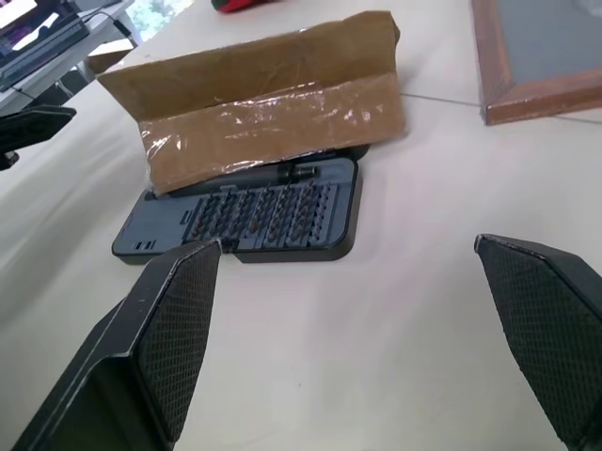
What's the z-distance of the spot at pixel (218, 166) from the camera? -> 29.3 cm
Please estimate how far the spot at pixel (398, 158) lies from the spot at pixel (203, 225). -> 15.2 cm
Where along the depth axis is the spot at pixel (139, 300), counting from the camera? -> 6.6 cm
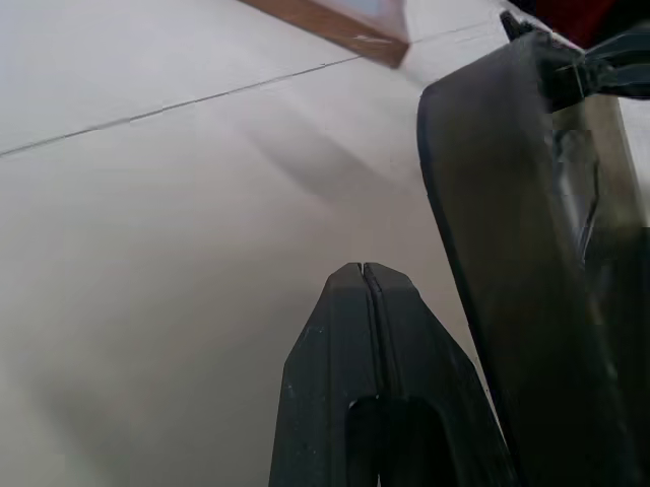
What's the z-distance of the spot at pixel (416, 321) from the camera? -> 6.9 cm
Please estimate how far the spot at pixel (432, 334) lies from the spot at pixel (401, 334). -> 0.6 cm
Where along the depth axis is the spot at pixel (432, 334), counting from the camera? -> 6.8 cm
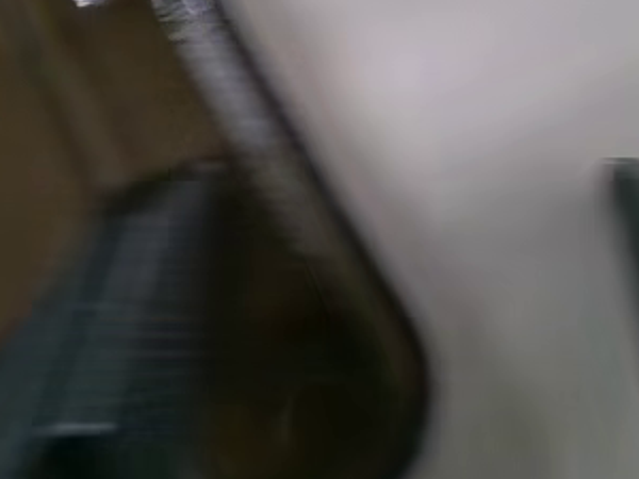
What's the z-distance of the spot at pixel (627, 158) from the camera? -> 10.7 cm
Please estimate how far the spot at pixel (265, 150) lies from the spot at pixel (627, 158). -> 4.6 cm
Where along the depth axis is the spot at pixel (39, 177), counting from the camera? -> 10.3 cm
